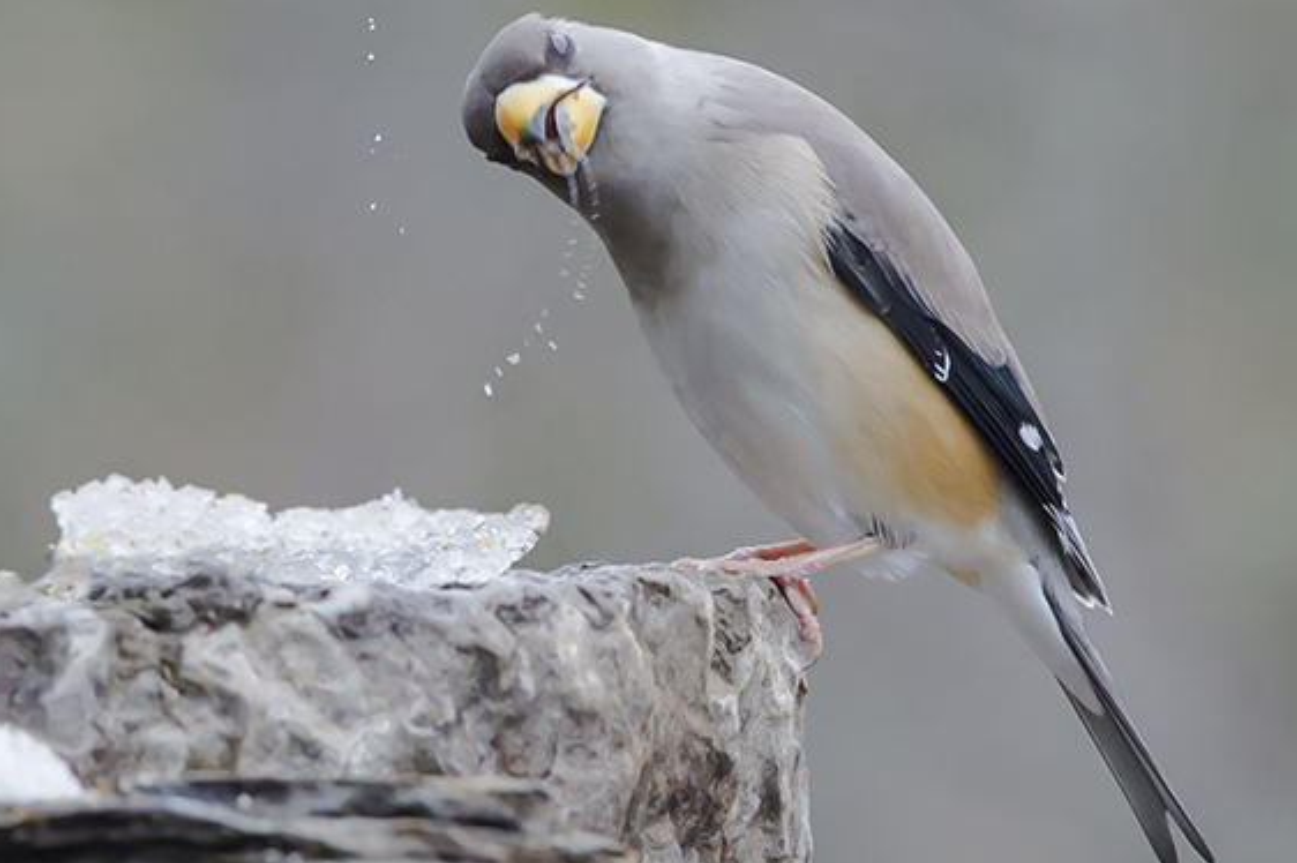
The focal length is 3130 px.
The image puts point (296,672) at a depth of 38.0 cm.
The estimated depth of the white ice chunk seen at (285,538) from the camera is 47.1 cm.
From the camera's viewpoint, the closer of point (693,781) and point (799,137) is point (693,781).
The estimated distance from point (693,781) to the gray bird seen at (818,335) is 10.0 cm.
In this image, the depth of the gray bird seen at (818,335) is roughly 49.4 cm.
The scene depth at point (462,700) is 38.6 cm.
